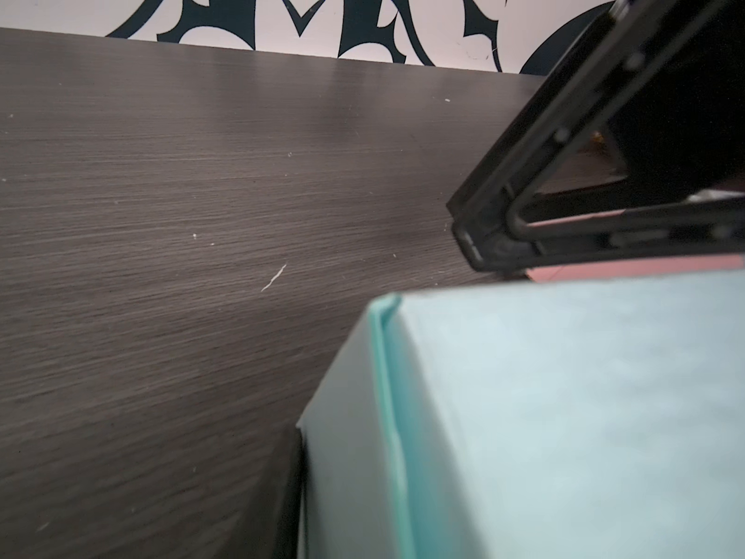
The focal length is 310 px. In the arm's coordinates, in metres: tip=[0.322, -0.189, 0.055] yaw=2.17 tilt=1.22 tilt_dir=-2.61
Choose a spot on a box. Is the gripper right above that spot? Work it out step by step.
Box: at (572, 411)
Where the gripper would land: (326, 447)
Gap right in the image ≈ 0.024 m
Gap up in the image ≈ -0.011 m (measured in the arm's xy plane; from this camera angle, the point appears above the landing spot)
Image right, in the arm's axes = (cos(yaw), sin(yaw)) = (cos(2.17), sin(2.17)) = (-0.564, 0.826)
Image up, in the arm's axes = (-sin(yaw), cos(yaw)) = (-0.826, -0.564)
Move = gap right · image right + gap up · image up = 0.024 · (-0.564, 0.826) + (-0.011) · (-0.826, -0.564) = (-0.004, 0.026) m
New position = tip + move = (0.322, -0.189) + (-0.004, 0.026) = (0.318, -0.163) m
Length of the move = √((-0.004)² + 0.026²) = 0.026 m
Lined up (within 0.02 m)? 0.026 ≥ 0.02, so no
